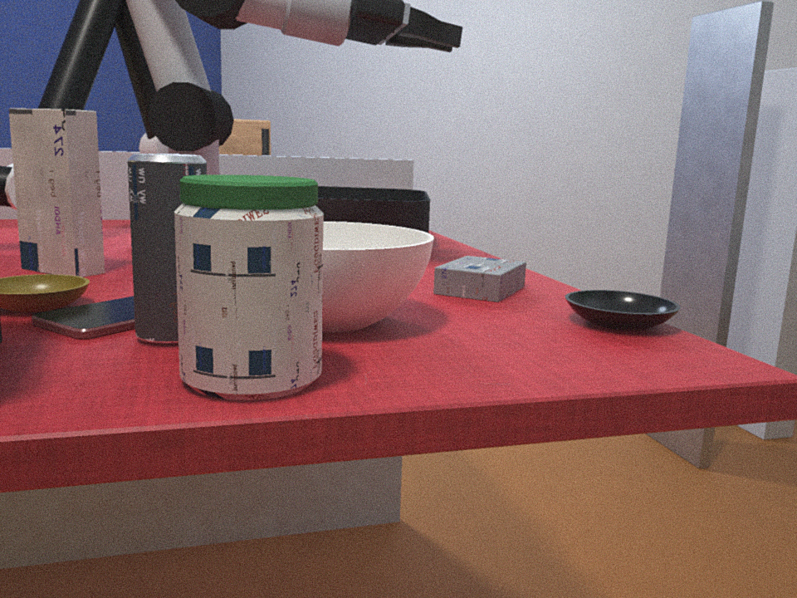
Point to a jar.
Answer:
[249,285]

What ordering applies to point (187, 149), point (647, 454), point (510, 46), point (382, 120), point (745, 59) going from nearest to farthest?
point (187, 149) → point (745, 59) → point (647, 454) → point (510, 46) → point (382, 120)

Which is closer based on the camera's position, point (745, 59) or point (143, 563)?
point (143, 563)

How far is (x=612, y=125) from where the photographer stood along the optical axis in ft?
10.162

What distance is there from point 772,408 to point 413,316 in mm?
284

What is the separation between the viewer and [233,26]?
2.466 ft

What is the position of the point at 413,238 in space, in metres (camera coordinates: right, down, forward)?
(0.013, -0.053, 0.628)

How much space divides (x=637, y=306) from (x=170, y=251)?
1.339 feet

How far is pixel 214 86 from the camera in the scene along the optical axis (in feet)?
13.301

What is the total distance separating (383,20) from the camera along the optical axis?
71.8cm

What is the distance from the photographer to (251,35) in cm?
393.8

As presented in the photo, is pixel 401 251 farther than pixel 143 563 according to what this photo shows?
No

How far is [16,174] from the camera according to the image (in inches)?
29.45

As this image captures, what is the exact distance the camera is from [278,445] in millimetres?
392

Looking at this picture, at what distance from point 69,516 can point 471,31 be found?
108.83 inches

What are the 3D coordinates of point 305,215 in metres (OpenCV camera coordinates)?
(-0.052, -0.047, 0.405)

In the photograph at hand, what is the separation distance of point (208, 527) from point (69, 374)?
3.460ft

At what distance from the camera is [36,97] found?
10.271ft
